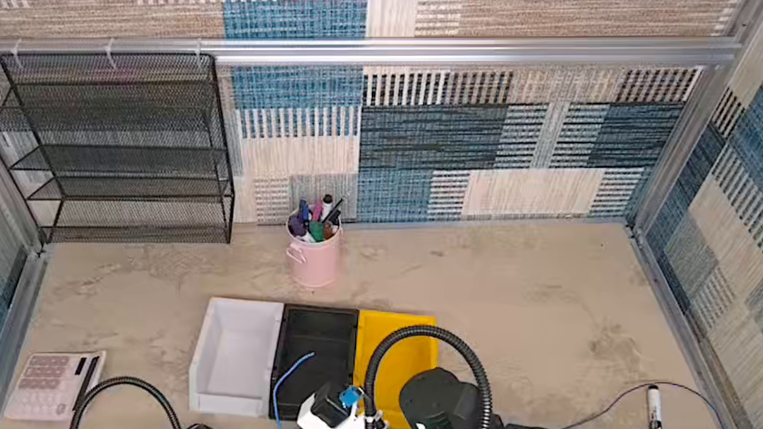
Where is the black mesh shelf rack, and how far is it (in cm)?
(106, 148), 112.8 cm
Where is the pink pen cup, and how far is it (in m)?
(318, 264), 1.104 m
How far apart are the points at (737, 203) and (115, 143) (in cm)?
103.9
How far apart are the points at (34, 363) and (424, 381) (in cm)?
71.6
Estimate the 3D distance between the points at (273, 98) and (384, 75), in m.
0.188
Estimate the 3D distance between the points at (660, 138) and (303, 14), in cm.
68.7
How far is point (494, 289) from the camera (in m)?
1.146
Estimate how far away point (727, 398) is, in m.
1.034
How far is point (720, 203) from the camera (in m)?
1.048
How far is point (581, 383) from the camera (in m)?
1.015
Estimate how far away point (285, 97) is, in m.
1.063
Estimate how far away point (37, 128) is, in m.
1.072
